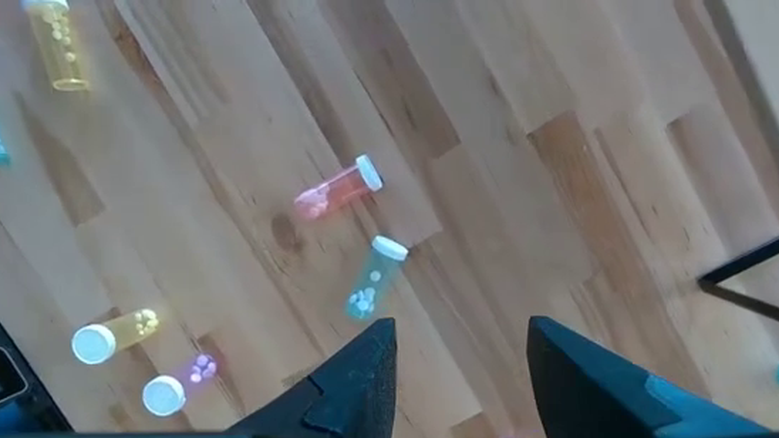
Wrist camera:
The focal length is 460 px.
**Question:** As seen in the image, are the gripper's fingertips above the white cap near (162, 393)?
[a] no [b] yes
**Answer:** b

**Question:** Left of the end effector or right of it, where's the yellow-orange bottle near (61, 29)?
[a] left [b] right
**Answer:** a

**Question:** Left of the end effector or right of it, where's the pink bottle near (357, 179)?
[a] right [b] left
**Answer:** b

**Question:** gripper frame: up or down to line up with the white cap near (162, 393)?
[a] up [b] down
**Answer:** b

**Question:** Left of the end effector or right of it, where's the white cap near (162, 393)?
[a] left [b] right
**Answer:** a

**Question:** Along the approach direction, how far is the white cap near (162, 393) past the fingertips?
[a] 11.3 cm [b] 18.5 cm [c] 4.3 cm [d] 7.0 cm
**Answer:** b

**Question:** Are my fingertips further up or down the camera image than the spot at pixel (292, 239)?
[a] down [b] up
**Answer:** a

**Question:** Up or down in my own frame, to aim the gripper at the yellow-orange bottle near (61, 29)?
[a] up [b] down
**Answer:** a

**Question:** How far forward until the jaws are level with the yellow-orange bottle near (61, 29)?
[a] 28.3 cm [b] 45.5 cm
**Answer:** a

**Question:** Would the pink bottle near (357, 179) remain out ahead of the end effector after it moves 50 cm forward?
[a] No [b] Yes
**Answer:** a

